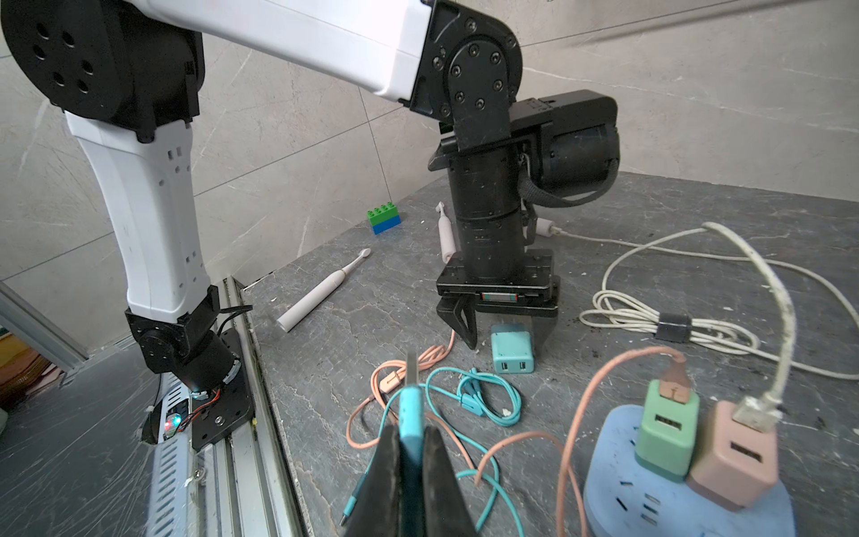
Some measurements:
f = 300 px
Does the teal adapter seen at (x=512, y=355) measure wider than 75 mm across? Nope
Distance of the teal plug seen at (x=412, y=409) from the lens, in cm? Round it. It's 9 cm away.
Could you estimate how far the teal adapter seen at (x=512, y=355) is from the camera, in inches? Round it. Estimated at 12 in.
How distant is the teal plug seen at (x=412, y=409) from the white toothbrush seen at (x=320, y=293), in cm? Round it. Looks like 45 cm.
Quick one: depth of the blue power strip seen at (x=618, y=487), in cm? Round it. It's roughly 20 cm from the lens.
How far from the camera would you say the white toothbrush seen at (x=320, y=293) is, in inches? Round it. 20 in.
